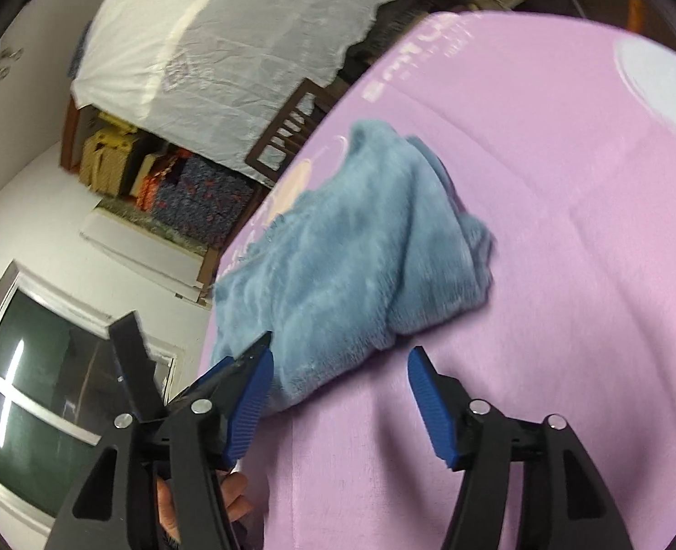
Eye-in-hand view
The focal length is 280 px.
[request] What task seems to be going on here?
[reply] Grippers seem to be handling or folding a blue cloth on a table.
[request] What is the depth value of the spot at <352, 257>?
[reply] 6.7 inches
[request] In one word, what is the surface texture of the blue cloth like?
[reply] Fuzzy
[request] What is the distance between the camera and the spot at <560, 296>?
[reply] 3.9 inches
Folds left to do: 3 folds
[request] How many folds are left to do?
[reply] 3 folds
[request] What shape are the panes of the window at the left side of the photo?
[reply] Roughly rectangular
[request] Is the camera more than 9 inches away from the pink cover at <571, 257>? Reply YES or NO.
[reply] NO
